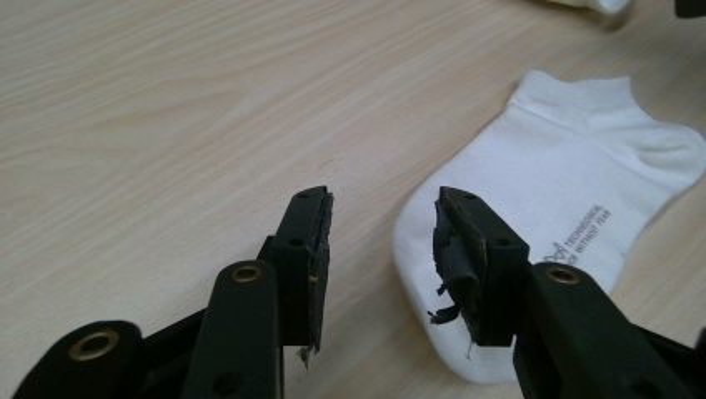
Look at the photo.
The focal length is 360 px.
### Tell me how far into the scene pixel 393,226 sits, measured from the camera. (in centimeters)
15.0 centimeters

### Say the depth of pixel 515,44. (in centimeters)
22.0 centimeters

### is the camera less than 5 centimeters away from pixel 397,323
no

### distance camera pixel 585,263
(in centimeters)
14.9 centimeters

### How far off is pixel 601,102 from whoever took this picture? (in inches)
7.4 inches

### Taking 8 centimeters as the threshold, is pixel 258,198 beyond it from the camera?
yes

